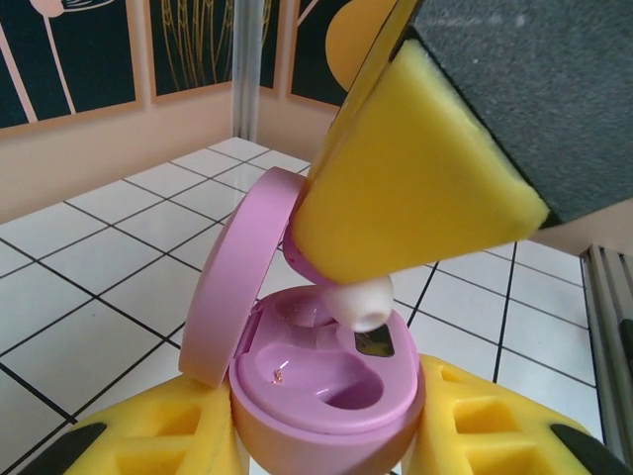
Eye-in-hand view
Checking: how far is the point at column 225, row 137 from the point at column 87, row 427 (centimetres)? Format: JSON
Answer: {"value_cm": 86.0}
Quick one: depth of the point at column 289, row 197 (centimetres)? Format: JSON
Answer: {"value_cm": 6.8}
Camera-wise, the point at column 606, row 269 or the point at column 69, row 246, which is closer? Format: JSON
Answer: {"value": "point at column 69, row 246"}
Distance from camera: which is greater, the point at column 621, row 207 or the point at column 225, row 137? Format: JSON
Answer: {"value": "point at column 225, row 137"}
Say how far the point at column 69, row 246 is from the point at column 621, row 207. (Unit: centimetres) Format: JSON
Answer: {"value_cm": 82.2}
